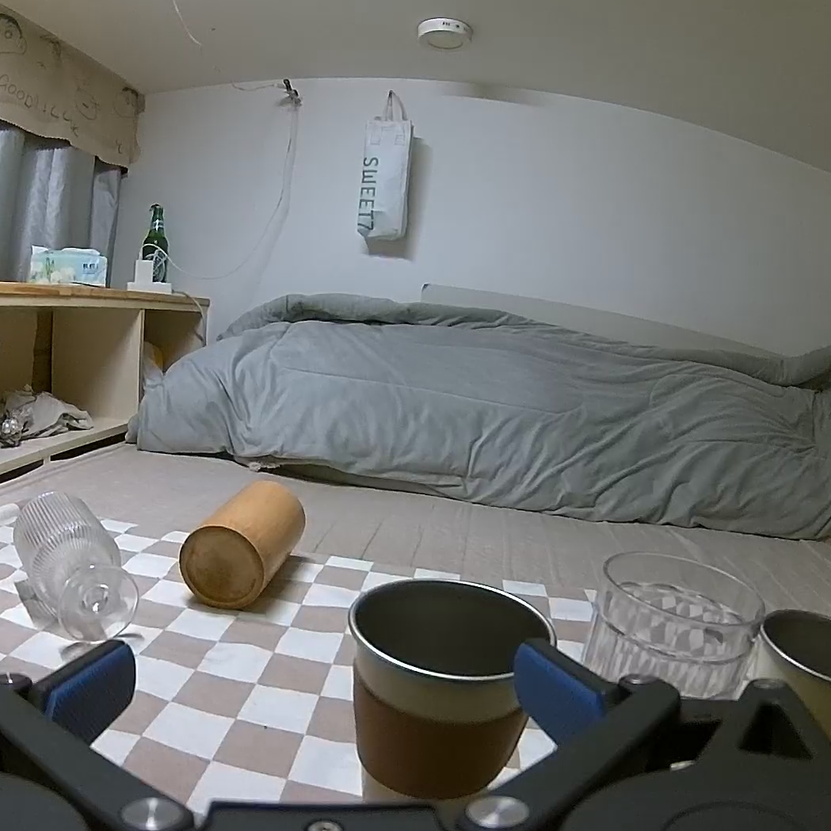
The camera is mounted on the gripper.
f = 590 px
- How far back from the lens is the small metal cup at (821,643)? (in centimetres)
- It's about 22.9 centimetres away.
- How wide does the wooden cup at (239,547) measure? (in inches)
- The wooden cup at (239,547): about 2.6 inches.
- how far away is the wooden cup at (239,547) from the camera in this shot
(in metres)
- Its depth is about 0.436 metres.
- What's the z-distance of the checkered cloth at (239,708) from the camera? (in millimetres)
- Depth: 332 millimetres.
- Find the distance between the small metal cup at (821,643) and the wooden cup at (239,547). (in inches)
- The distance is about 15.5 inches.
